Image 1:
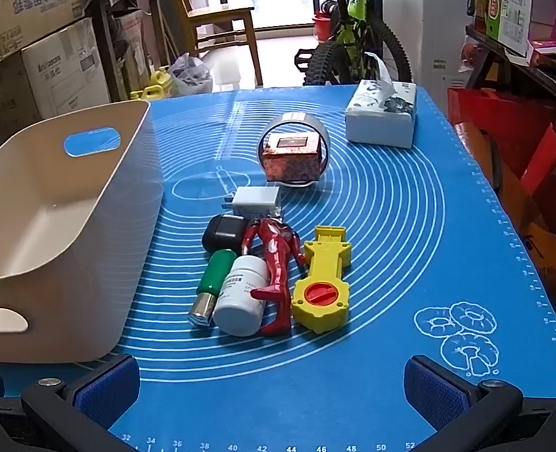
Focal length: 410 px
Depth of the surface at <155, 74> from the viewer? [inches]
71.5

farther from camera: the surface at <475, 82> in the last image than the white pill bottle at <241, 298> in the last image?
yes

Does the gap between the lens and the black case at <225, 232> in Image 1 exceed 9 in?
yes

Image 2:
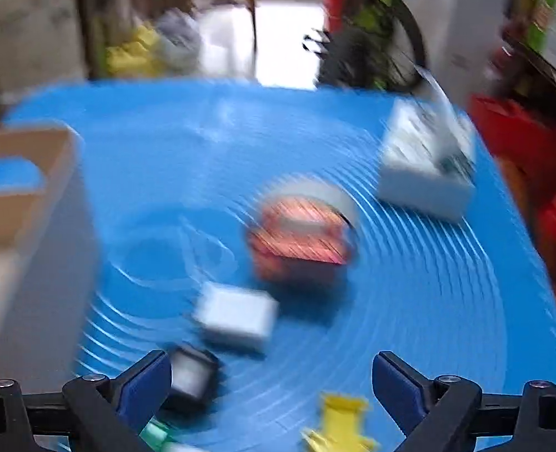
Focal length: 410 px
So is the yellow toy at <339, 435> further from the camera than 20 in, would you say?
no

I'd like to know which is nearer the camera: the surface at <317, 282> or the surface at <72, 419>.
surface at <72, 419>

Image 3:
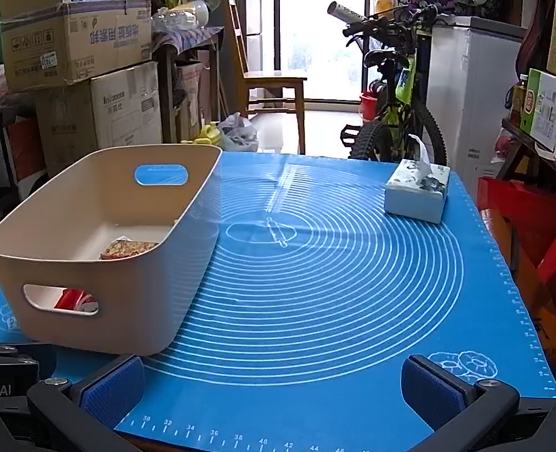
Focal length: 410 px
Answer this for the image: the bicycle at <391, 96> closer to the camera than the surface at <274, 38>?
yes

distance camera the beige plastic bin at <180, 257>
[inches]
14.7

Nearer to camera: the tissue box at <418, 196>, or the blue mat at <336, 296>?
blue mat

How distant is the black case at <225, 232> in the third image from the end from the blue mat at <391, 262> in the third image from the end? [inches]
6.3

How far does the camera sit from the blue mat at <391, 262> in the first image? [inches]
14.9

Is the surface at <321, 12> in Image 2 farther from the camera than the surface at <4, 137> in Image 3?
yes

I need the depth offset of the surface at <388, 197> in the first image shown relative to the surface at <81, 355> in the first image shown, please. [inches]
6.4

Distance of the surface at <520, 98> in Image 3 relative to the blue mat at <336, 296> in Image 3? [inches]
48.5

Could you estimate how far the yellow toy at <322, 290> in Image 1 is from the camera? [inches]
12.9

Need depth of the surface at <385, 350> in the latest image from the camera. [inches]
14.9

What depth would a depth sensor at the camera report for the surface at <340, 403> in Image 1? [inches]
10.6

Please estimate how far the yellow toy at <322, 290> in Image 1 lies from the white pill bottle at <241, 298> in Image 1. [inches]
2.6

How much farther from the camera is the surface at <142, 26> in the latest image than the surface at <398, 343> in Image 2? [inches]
39.0

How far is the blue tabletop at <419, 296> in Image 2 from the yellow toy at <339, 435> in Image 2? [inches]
5.6

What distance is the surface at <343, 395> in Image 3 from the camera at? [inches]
13.1

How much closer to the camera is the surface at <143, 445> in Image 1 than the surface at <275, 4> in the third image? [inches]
110.9

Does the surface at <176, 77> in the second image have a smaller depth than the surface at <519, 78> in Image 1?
no

